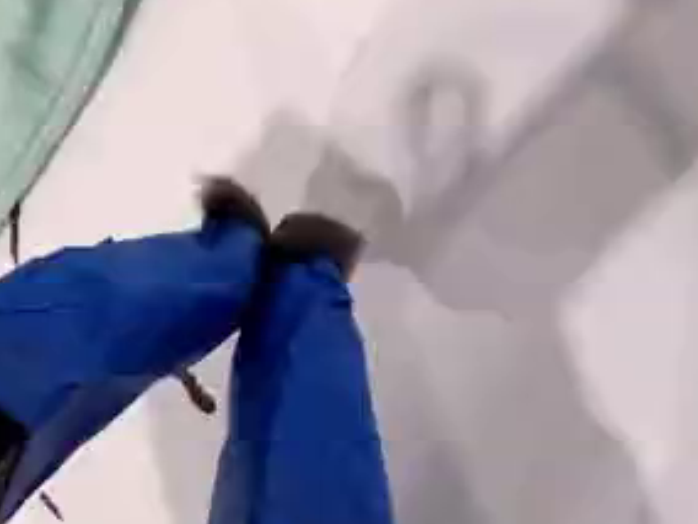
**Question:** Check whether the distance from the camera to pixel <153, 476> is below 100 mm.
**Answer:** No

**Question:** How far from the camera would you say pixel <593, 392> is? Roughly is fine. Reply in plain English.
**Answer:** Somewhere near 154 mm.

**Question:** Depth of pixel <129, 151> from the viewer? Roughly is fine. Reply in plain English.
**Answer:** That's 184 mm.

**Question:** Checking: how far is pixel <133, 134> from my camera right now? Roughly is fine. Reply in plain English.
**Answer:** I'd estimate 184 mm.

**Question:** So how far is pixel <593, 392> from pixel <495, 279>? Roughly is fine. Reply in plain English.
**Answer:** It's about 19 mm.

